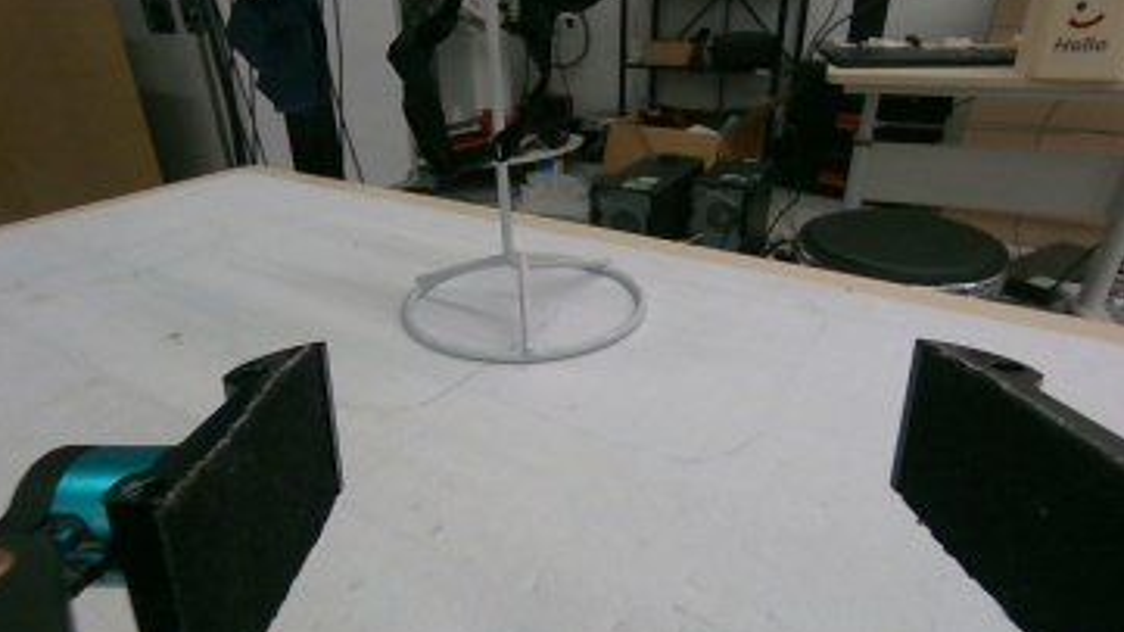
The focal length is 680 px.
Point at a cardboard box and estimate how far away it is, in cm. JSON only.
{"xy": [711, 135], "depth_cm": 247.9}
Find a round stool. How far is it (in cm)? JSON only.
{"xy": [910, 247], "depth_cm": 106.5}
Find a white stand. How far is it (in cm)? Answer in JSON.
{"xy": [518, 353], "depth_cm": 33.9}
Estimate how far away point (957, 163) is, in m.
1.631
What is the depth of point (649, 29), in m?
3.233
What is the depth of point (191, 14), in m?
2.056
